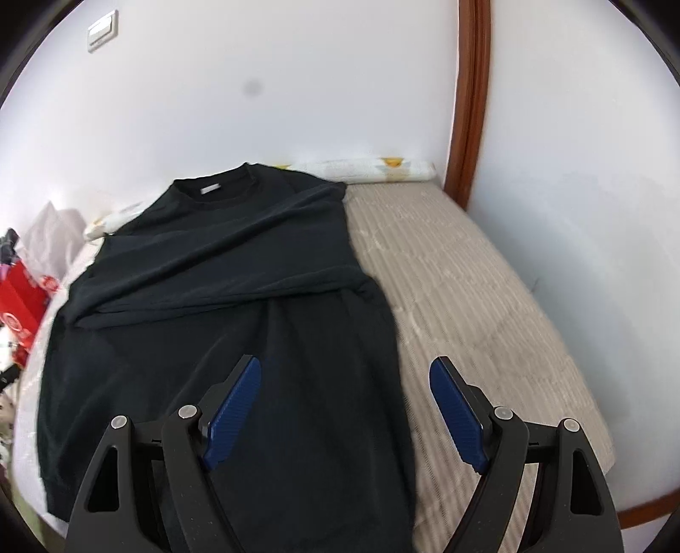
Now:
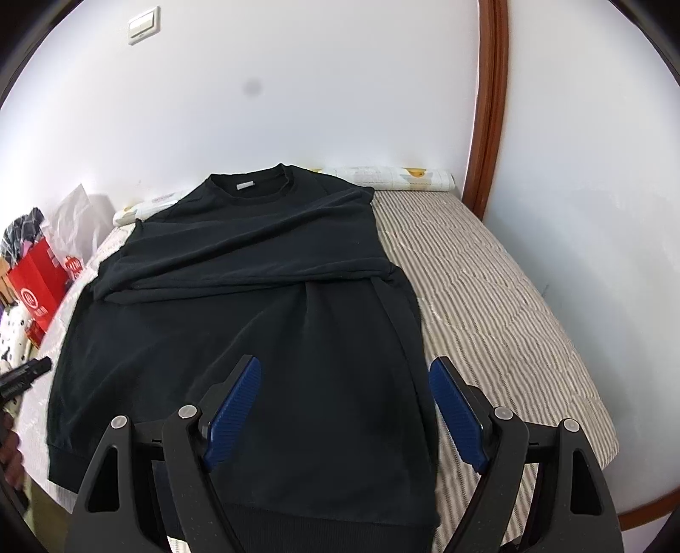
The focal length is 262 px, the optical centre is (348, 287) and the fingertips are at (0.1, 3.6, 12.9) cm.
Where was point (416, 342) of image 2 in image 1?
[391, 364]
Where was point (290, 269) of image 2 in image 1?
[252, 284]
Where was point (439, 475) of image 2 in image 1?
[418, 508]
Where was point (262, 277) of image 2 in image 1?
[221, 296]
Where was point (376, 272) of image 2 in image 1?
[346, 282]
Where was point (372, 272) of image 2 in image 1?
[341, 284]
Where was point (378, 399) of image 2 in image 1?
[348, 432]
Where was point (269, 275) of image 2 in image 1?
[229, 293]
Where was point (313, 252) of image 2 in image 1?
[278, 263]
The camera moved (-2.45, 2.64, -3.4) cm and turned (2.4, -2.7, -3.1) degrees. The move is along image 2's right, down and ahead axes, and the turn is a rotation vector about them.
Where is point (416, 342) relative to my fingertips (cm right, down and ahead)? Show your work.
Match in image 1: (391, 364)
Lens distortion: small
Without the rotation = (391, 364) rotated by (-2.4, 2.7, 3.1) degrees = (400, 379)
Parallax in y = 379 - 342 = 37 px
Pixels from centre = 379 - 287 = 92 px
Depth = (focal length * move down - pixels from centre * move ahead) / parallax = (262 * 2.64 - 92 * (-3.4)) / 37 = (691.68 - (-312.8)) / 37 = 1004.48 / 37 = 27.1 cm
Right of the camera ≈ 7.3 cm
Down from the camera ≈ 5.9 cm
Offset = (right, down, depth) - fingertips = (7.3, 5.9, 27.1) - (0.1, 3.6, 12.9) = (7.2, 2.3, 14.2) cm
Between the fingers? no
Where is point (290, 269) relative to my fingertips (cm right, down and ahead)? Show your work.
Match in image 1: (252, 284)
Lens distortion: too large to triangulate
Depth ≈ 33.0 cm
Right of the camera ≈ -7.4 cm
Down from the camera ≈ -2.4 cm
Offset = (right, down, depth) - fingertips = (-7.4, -2.4, 33.0) - (0.1, 3.6, 12.9) = (-7.5, -6.0, 20.1) cm
Between the fingers? no
